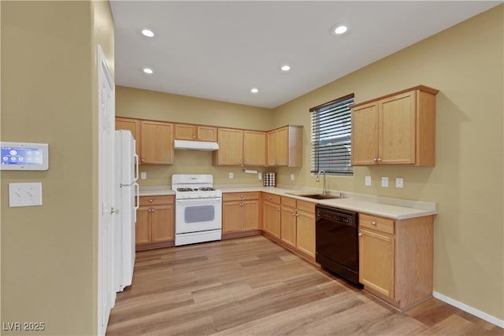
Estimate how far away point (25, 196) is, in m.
1.199
